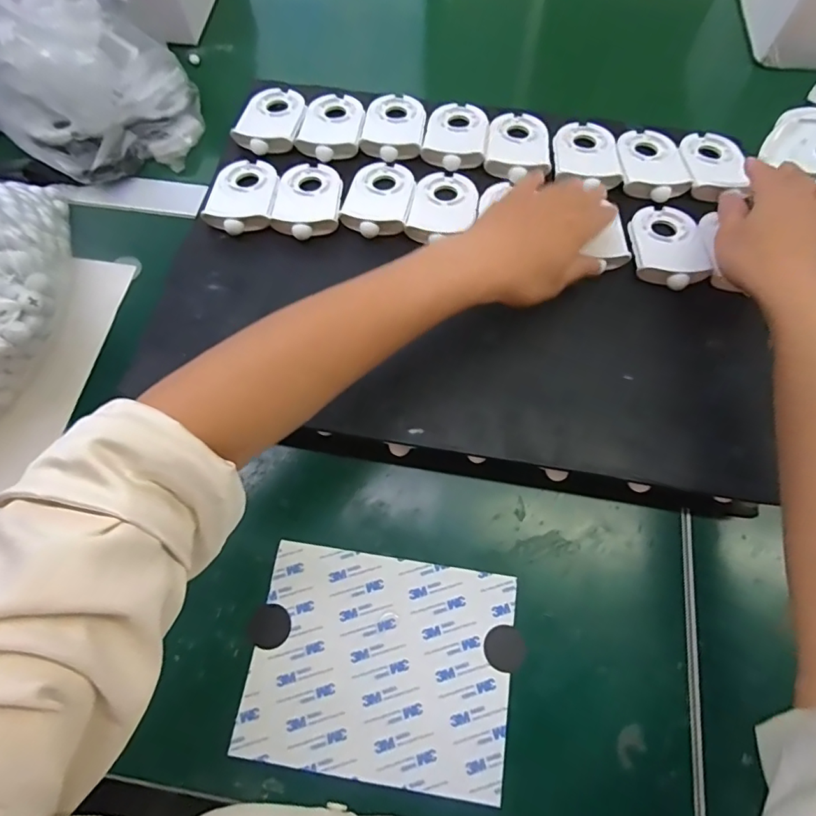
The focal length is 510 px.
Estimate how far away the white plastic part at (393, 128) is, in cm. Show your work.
Opposite edges: (392, 94), (392, 162)
True span ≈ 6.4 cm
Span in pixels = 162 − 94 = 68 px
Distance from the camera = focal length × true span / span in pixels = 510 × 6.4 / 68 = 48.0 cm
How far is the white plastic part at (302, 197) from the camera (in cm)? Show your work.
Opposite edges: (305, 163), (305, 240)
True span ≈ 6.8 cm
Span in pixels = 240 − 163 = 77 px
Distance from the camera = focal length × true span / span in pixels = 510 × 6.8 / 77 = 45.0 cm
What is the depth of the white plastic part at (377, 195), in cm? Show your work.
Opposite edges: (388, 164), (365, 238)
True span ≈ 6.8 cm
Span in pixels = √((388 − 365)² + (238 − 164)²) = 77 px
Distance from the camera = focal length × true span / span in pixels = 510 × 6.8 / 77 = 45.0 cm
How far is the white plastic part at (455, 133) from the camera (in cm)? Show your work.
Opposite edges: (423, 138), (486, 138)
True span ≈ 5.9 cm
Span in pixels = 486 − 423 = 63 px
Distance from the camera = focal length × true span / span in pixels = 510 × 5.9 / 63 = 47.8 cm
